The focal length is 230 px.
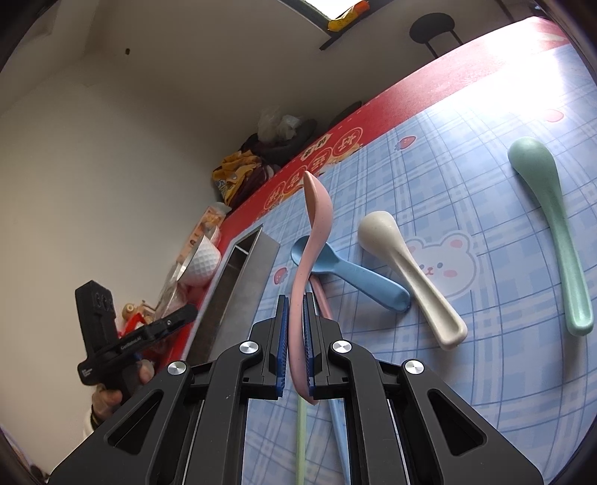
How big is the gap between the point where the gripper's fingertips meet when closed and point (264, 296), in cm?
16.1

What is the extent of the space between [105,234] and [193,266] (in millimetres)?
541

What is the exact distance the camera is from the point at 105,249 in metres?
0.669

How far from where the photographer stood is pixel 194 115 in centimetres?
113.2

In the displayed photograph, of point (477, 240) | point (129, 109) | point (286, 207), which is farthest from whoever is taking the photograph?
point (129, 109)

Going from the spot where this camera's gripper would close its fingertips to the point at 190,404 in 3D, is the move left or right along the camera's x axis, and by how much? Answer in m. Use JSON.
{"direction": "left", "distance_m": 0.036}

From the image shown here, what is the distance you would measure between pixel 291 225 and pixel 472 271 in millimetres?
265

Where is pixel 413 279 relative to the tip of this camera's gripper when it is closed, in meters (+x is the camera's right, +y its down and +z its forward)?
(0.073, -0.017, 0.001)

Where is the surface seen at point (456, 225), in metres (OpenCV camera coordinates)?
(0.109, -0.015, 0.127)

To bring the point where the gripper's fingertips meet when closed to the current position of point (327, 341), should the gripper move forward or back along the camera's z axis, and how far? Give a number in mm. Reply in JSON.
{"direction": "back", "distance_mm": 45}

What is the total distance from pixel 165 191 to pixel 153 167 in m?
0.146

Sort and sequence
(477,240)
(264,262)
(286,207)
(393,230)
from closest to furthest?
(477,240)
(393,230)
(264,262)
(286,207)

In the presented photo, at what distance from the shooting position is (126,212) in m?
0.768

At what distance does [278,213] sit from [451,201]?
1.042ft

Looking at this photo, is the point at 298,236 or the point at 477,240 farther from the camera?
the point at 298,236

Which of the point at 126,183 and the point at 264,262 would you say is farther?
the point at 126,183

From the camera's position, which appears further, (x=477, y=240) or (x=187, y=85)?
(x=187, y=85)

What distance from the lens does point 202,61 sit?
36.31 inches

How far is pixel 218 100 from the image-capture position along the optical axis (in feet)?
3.688

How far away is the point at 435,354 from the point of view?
97mm

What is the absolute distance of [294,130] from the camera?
0.985 m

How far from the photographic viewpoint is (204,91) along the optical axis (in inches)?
42.83

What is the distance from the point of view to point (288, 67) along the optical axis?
0.903 meters

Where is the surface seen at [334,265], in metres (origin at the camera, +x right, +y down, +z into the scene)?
(0.033, 0.014, 0.185)

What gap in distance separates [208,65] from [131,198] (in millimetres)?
869

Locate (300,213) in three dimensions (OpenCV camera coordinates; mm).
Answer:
(10, -51, 342)

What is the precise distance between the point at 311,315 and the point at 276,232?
282 mm
